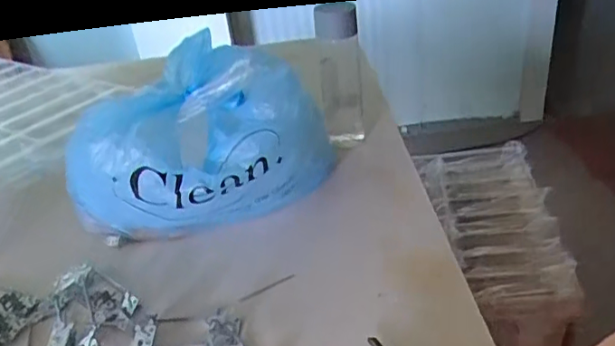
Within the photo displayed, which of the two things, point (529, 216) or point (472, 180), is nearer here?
point (529, 216)

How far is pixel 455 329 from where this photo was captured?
1.699 feet

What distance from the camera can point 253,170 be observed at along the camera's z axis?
61.7 cm

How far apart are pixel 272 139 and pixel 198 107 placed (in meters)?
0.09

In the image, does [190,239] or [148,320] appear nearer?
[148,320]

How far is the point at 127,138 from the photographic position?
1.972ft

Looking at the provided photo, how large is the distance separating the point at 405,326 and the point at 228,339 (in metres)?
0.17

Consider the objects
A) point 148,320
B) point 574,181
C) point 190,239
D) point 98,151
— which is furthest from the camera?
point 574,181

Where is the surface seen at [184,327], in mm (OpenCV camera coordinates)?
(-121, 151, 549)

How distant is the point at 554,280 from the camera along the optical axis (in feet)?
2.91

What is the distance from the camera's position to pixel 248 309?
572mm

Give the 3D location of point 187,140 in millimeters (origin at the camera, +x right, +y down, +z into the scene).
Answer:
(-132, -35, 619)

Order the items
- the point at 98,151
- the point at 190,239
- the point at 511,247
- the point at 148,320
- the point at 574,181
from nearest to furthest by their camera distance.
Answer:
the point at 148,320, the point at 98,151, the point at 190,239, the point at 511,247, the point at 574,181

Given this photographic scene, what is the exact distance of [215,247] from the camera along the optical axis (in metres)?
0.68

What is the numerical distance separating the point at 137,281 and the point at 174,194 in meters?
0.16

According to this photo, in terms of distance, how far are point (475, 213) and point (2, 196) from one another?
82.5 centimetres

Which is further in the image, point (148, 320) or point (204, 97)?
point (204, 97)

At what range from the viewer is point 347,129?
0.89m

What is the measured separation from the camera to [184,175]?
1.932 feet

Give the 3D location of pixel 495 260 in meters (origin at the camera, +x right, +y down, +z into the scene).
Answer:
(0.322, 0.150, 0.964)

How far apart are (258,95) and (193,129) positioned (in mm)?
85

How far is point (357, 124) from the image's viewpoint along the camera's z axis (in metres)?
0.88

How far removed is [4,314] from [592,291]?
83.3 centimetres
